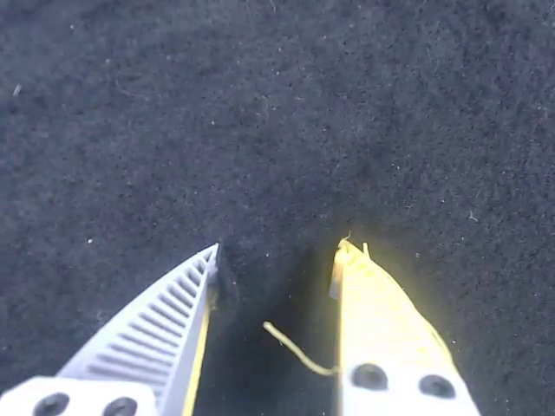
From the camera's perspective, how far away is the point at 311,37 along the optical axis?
4.98 inches

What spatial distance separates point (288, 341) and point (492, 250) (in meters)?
0.078

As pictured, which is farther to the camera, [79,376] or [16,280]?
[16,280]

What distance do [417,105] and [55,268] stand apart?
0.417 feet

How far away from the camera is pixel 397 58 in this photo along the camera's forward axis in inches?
5.23

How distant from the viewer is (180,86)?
119mm

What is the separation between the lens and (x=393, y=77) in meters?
0.133

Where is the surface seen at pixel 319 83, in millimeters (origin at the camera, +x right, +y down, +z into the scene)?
(17, -38, 128)

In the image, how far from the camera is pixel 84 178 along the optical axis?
11.6cm

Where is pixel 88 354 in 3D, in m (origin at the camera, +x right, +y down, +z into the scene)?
(-0.036, 0.031, 0.080)

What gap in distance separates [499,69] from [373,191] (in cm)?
6.4

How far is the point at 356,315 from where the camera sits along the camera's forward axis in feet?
0.306

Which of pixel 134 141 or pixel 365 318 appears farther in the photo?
pixel 134 141

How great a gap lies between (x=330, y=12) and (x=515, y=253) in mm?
108

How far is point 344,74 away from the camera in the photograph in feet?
0.425

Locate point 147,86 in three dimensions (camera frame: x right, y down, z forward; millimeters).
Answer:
(-35, -34, 117)

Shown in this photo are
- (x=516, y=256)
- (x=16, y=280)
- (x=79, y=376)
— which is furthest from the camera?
(x=516, y=256)

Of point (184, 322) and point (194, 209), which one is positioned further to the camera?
point (194, 209)

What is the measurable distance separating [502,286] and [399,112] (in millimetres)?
74

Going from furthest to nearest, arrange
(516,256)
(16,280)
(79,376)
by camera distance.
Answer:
1. (516,256)
2. (16,280)
3. (79,376)

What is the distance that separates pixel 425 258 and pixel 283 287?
5.0 cm

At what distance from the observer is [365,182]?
0.440 ft

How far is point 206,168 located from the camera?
12.3 centimetres
